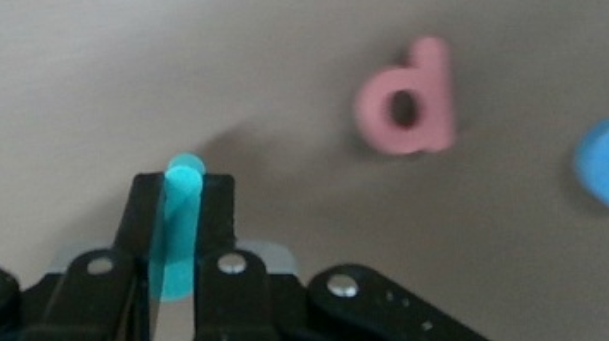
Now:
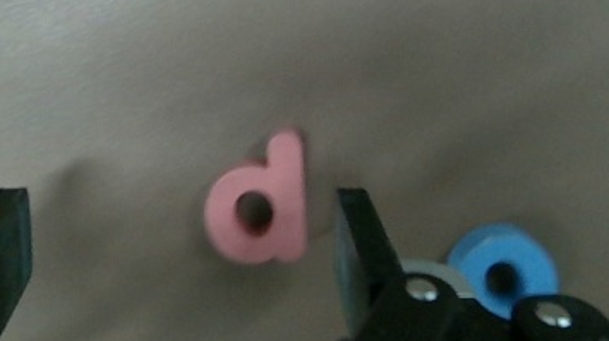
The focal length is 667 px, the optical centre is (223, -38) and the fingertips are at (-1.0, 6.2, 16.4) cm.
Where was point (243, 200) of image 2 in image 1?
[393, 98]
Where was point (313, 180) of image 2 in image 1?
[456, 79]
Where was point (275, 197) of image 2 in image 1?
[423, 94]
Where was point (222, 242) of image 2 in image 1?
[374, 137]
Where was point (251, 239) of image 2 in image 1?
[401, 132]
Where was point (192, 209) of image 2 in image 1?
[345, 109]
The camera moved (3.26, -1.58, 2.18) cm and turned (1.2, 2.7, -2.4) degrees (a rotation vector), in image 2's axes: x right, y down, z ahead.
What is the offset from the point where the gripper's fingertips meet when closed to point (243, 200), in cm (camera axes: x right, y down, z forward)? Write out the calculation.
Match in image 1: (393, 98)
Lens distortion: small
Corrected for the turn = (393, 98) rotated by (-1.2, -2.7, 2.4) degrees = (355, 117)
Disparity in x = 355 - 243 = 112 px
Pixels from centre = 355 - 223 = 132 px
Depth = (focal length · move right - pixels from centre · move ahead) / disparity = (667 · 3.26 - 132 · 2.18) / 112 = (2174.42 - 287.76) / 112 = 1886.66 / 112 = 16.8 cm
Right of the camera = (x - centre x) · depth / focal length = (243 - 223) · 16.8 / 667 = 0.5 cm
Down from the camera = (y - centre y) · depth / focal length = (200 - (-38)) · 16.8 / 667 = 6.0 cm
From the fingertips = (right, down, depth) - fingertips = (0.5, 6.0, 16.8) - (-1.0, 6.2, 16.4) = (1.5, -0.2, 0.4) cm
Would closing now pinch that exact spot? yes
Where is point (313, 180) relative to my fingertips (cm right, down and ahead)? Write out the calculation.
Match in image 1: (456, 79)
Lens distortion: small
Corrected for the turn = (456, 79) rotated by (-1.2, -2.7, 2.4) degrees = (417, 101)
Disparity in x = 417 - 313 = 104 px
Pixels from centre = 417 - 223 = 194 px
Depth = (focal length · move right - pixels from centre · move ahead) / disparity = (667 · 3.26 - 194 · 2.18) / 104 = (2174.42 - 422.92) / 104 = 1751.5 / 104 = 16.8 cm
Right of the camera = (x - centre x) · depth / focal length = (313 - 223) · 16.8 / 667 = 2.3 cm
Down from the camera = (y - centre y) · depth / focal length = (180 - (-38)) · 16.8 / 667 = 5.5 cm
From the fingertips = (right, down, depth) - fingertips = (2.3, 5.5, 16.8) - (-1.0, 6.2, 16.4) = (3.3, -0.7, 0.4) cm
Would closing now pinch that exact spot? maybe
